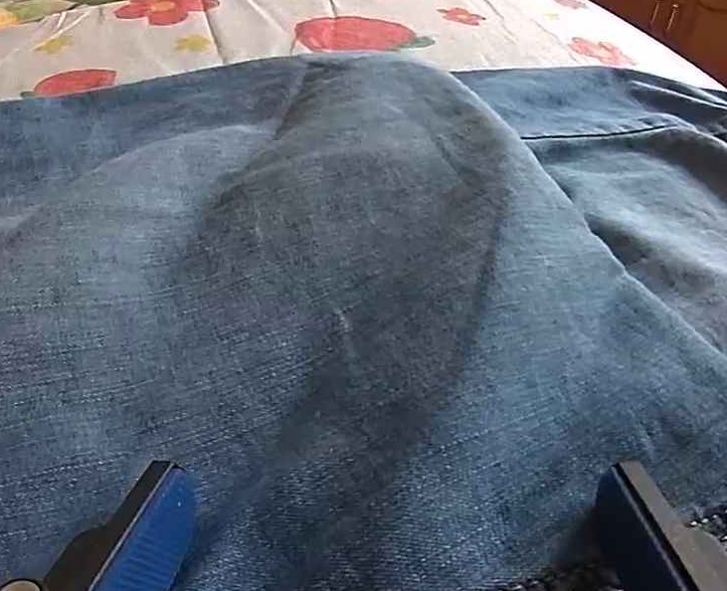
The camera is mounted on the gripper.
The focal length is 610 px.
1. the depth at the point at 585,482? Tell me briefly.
The point at 585,482 sits about 0.115 meters away.
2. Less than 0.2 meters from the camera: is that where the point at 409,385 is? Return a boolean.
true
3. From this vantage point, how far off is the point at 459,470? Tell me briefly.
Close to 0.115 meters.
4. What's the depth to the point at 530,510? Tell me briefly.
Around 0.110 meters.
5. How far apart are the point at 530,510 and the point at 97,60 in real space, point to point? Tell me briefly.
Just about 0.308 meters.
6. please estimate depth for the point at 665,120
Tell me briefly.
About 0.297 meters from the camera.
